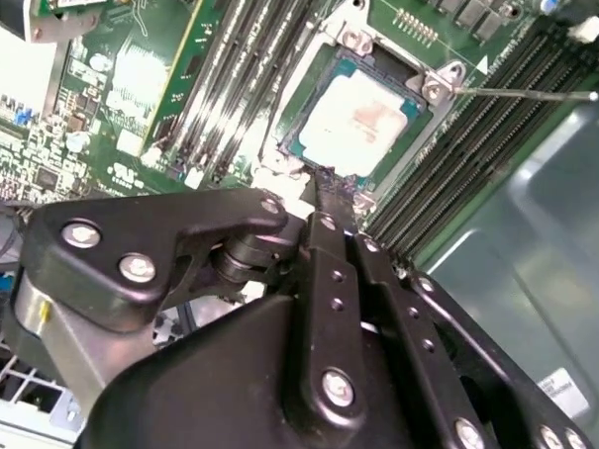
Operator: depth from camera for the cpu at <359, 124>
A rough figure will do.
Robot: Approx. 19cm.
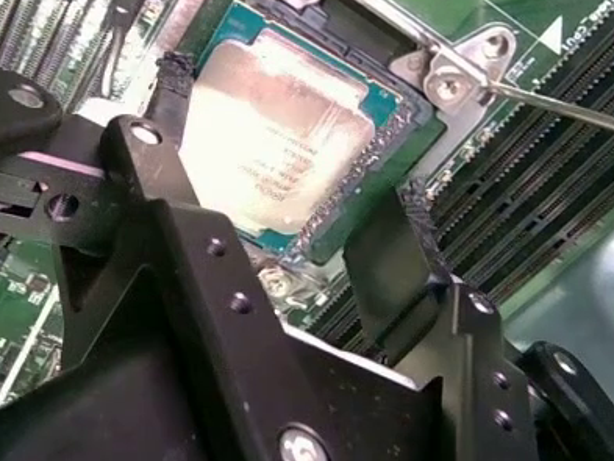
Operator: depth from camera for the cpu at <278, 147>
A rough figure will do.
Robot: Approx. 15cm.
